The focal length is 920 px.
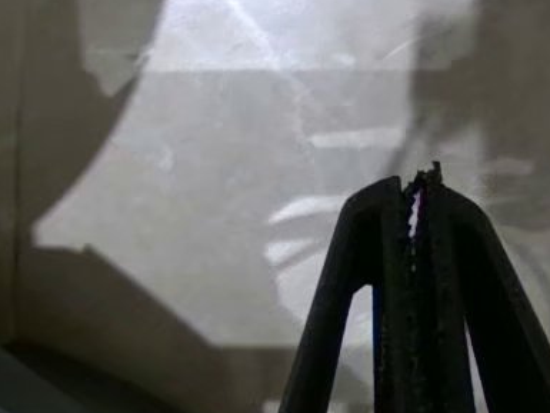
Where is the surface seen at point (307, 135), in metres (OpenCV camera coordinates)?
(0.023, -0.048, 0.624)

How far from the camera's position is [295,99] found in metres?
0.618

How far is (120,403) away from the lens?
651 millimetres

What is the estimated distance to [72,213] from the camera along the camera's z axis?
2.167 feet

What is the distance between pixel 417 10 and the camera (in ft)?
1.945

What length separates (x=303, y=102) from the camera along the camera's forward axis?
618 millimetres

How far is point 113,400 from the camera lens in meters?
0.652

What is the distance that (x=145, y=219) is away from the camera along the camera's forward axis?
0.655m

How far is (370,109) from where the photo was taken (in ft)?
2.015

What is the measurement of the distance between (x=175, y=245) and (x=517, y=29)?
0.905 feet

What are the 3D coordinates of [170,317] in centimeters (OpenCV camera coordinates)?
(-7.6, 8.2, 67.3)

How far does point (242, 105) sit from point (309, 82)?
4.8cm

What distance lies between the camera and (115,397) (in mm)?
657

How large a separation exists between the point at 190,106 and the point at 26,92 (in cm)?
11.5

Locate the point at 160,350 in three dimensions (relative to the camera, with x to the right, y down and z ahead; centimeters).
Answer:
(-8.4, 10.7, 68.1)
